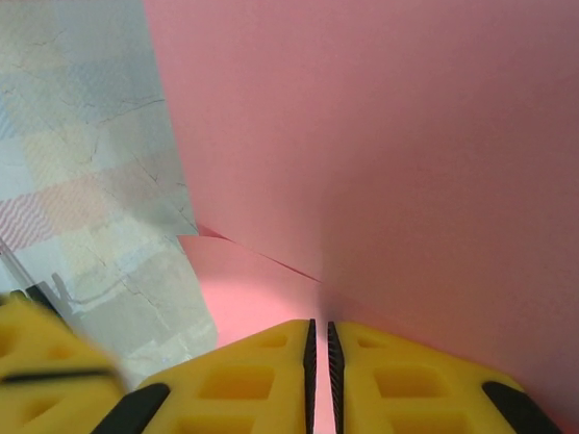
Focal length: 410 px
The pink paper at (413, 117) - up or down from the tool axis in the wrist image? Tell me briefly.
Up, in the camera frame.

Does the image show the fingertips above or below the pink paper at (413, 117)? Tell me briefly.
The fingertips appear below the pink paper at (413, 117) in the image.

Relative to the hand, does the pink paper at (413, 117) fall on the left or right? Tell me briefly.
Looks like right.

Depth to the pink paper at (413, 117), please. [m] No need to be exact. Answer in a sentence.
It's about 0.06 meters away.

